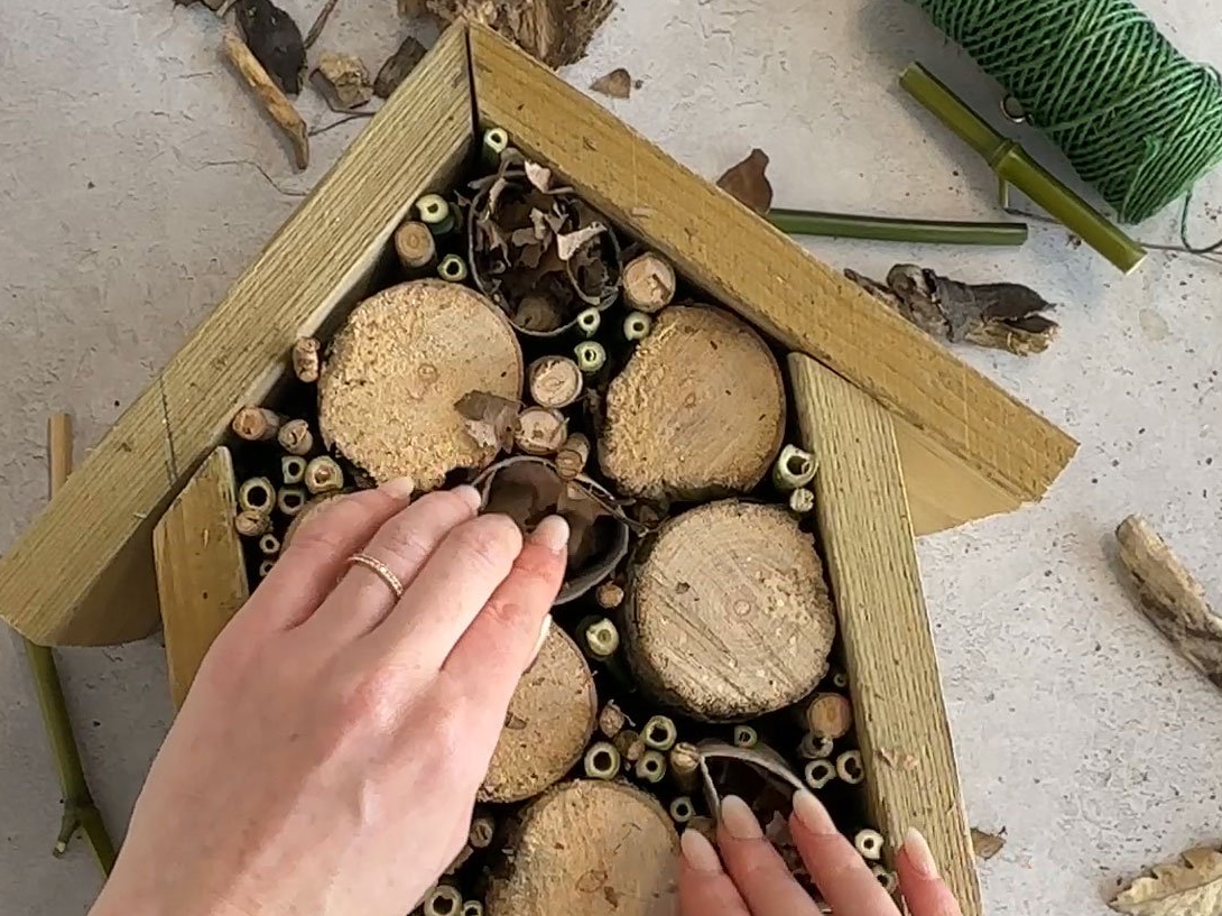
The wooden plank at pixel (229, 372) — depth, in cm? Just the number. 52.9
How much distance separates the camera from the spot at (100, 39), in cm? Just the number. 67.1
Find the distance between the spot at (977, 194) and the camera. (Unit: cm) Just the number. 68.5
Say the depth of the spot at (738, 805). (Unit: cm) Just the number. 53.4
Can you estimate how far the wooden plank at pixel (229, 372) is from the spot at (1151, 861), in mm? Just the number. 343
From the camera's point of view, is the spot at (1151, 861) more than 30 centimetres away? Yes
